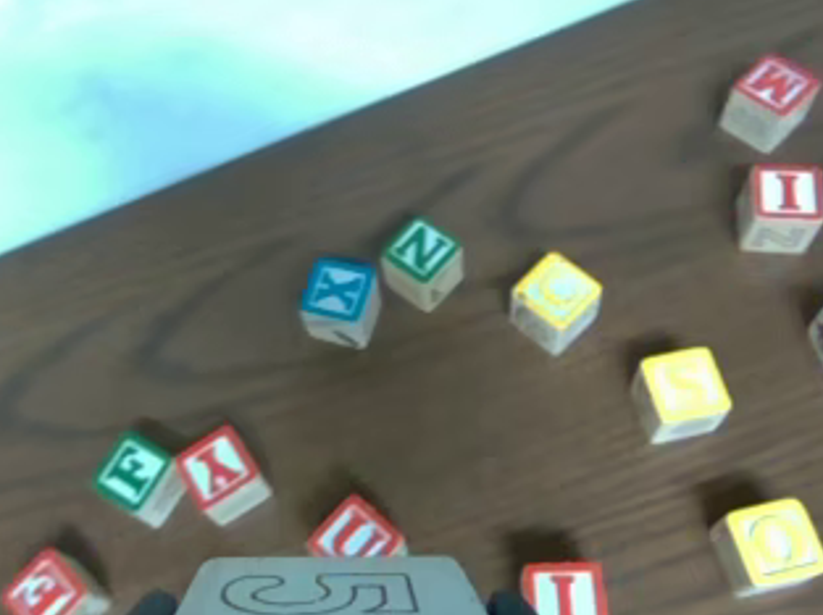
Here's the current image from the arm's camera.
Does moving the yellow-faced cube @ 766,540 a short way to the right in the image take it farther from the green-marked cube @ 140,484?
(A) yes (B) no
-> (A) yes
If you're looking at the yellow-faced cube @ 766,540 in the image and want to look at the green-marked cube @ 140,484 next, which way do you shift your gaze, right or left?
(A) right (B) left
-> (B) left
